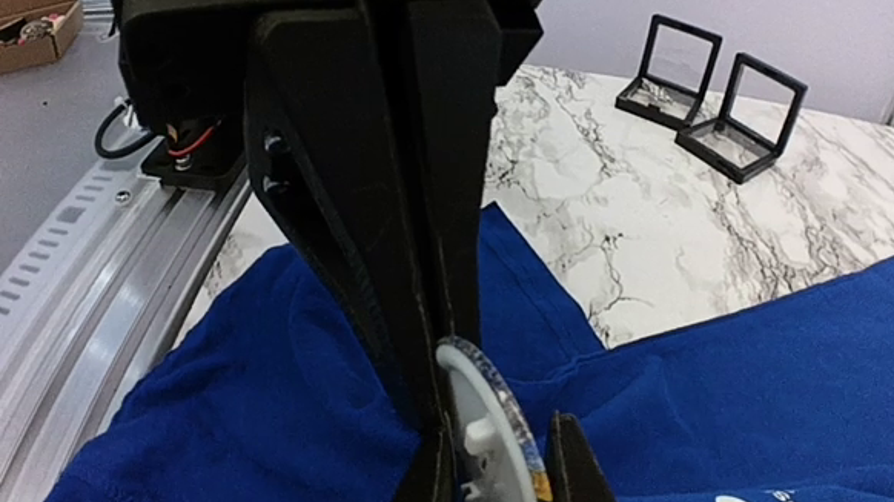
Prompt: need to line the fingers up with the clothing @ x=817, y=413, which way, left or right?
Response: Right, no doubt.

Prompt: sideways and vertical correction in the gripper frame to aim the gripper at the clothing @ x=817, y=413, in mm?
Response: Go 164mm right and 102mm down.

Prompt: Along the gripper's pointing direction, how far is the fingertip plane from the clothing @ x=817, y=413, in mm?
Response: 72mm forward.

